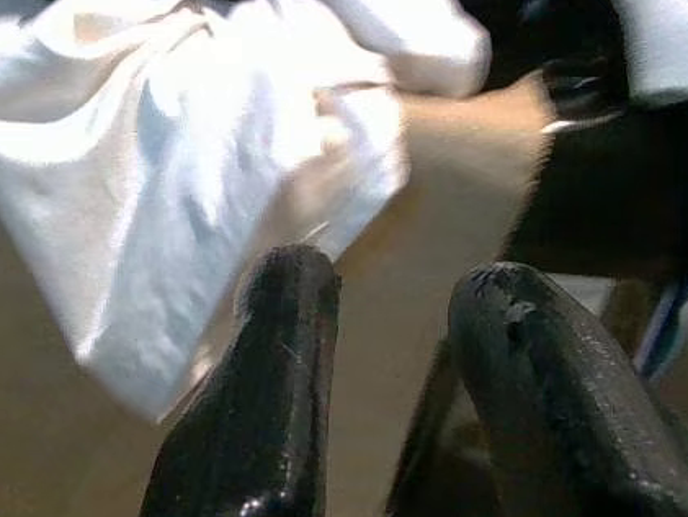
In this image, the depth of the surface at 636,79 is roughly 10.6 in.
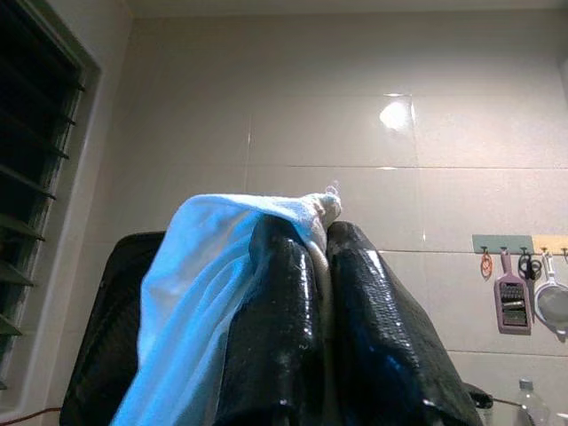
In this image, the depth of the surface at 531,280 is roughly 41.5 in.
